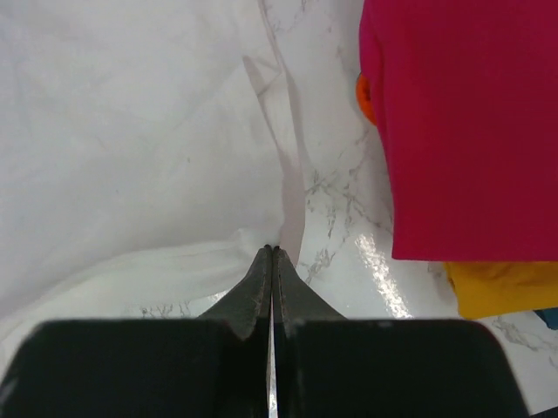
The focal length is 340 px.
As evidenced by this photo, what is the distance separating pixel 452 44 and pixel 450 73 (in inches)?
0.61

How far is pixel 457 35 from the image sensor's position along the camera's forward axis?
0.623 ft

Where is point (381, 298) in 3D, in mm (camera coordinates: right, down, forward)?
(79, 67, 259)

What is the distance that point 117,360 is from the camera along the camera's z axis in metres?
0.032

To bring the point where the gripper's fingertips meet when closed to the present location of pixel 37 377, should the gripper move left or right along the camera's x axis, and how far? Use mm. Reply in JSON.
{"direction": "left", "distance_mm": 20}

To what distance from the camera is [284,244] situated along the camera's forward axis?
27.5 cm

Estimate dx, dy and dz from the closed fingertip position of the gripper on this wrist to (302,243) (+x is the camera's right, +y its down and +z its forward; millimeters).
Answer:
(22, 6, 122)

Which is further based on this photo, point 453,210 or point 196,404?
point 453,210

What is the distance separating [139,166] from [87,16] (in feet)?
0.498

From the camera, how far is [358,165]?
267 millimetres

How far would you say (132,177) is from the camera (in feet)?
0.967

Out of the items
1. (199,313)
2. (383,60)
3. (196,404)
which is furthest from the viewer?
(199,313)

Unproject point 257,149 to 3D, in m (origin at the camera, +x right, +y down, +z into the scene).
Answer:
(-0.016, -0.050, 0.280)

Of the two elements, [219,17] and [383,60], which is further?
[219,17]

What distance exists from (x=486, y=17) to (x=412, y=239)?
0.131 m

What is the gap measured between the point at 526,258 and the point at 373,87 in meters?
0.138

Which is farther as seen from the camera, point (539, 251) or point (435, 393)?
point (539, 251)

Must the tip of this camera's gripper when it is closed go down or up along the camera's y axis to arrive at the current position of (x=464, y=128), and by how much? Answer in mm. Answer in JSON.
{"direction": "up", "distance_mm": 67}

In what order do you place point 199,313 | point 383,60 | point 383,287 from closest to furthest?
point 383,60, point 383,287, point 199,313

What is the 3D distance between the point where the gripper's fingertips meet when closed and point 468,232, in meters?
0.125

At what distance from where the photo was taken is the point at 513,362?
24.4 cm

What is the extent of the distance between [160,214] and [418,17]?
0.768ft

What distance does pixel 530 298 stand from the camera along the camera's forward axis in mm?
202

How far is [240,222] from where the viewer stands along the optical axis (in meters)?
0.285

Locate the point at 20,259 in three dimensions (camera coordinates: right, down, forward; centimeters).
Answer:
(-23.3, 4.5, 30.6)

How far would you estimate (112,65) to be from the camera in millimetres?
303

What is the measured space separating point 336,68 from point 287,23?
0.058m
